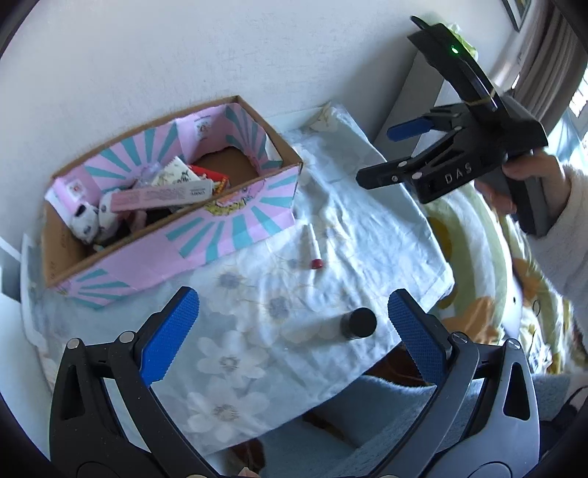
Depth estimate for the red cap at [316, 264], please. Measure in meters. Round it.

Its depth is about 0.29 m.

How far from the camera would you say the black cap at [348, 327] is, in meters? Round it.

0.24 m from the camera.

Say which is nearer to the lens: pixel [370, 356] or the pale blue floral cloth at [367, 228].

Pixel [370, 356] is nearer the lens.

Pixel [379, 254] is further than pixel [212, 232] by how much, in meters? Round it.

Pixel [379, 254] is 0.08 m farther back.

depth of pixel [146, 116] relative to pixel [236, 415], how much more
Measure in meters. Round it.

Around 0.04 m, I think.

depth of the pink-and-teal striped cardboard box at [176, 217]
Measure in meters. Round it.

The camera is 0.19 m from the pink-and-teal striped cardboard box at [176, 217].

Using depth, how far is the red cap at [316, 264] from the pale blue floral cloth at [367, 228], in meters? Round it.

I get 0.11 m.

